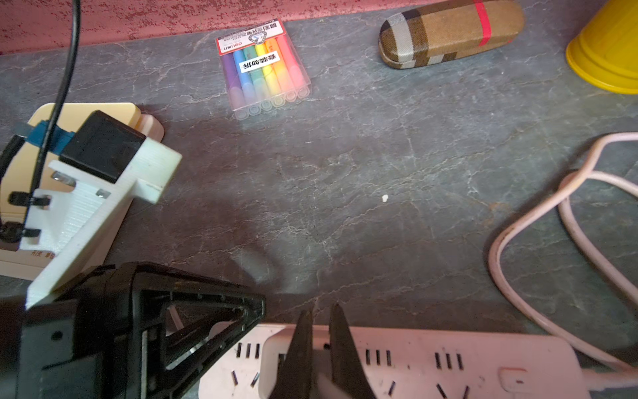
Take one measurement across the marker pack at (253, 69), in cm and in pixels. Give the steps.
True span ≈ 9.3 cm
Edge pixels: (226, 79), (298, 55)
Span in the image = √((298 - 226)² + (79 - 55)²) = 76 px
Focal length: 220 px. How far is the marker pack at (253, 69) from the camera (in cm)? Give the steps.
Distance = focal length · true span / span in the image = 220 · 9.3 / 76 = 26.9 cm
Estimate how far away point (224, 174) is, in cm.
23.8
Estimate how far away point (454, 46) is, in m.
0.251
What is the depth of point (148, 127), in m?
0.248
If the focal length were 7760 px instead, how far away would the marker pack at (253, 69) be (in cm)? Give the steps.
Distance = focal length · true span / span in the image = 7760 · 9.3 / 76 = 949.6 cm
